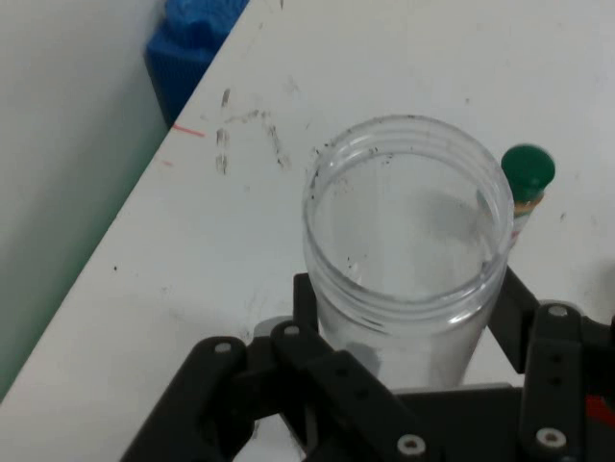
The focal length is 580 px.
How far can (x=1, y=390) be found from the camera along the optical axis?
1.988 ft

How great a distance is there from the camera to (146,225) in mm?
481

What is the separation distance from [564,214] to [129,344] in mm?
365

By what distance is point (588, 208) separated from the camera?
1.625 feet

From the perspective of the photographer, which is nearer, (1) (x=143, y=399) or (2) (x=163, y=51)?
(1) (x=143, y=399)

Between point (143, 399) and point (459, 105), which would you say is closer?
point (143, 399)

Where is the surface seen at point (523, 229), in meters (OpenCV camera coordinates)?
(0.177, -0.001, 0.483)

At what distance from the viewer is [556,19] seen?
2.023 ft

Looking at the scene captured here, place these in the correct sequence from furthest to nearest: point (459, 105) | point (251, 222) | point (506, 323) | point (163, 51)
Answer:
point (163, 51), point (459, 105), point (251, 222), point (506, 323)

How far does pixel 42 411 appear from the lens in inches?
15.97

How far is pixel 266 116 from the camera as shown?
542mm

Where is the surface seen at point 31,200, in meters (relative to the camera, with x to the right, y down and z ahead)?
(-0.280, -0.030, 0.594)

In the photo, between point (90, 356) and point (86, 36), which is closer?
point (90, 356)

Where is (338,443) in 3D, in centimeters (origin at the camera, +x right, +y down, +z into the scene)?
(0.5, 3.9, 10.6)

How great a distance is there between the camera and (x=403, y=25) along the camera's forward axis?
1.993ft

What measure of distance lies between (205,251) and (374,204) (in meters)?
0.30

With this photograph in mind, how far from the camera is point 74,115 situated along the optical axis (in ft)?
2.02

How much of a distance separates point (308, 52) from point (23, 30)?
0.858 feet

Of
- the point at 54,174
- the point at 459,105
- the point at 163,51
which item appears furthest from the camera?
the point at 163,51

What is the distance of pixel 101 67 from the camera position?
2.083ft

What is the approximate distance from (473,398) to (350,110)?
0.46 meters

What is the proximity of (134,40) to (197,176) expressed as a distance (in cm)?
26.2

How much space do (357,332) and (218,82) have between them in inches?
17.65
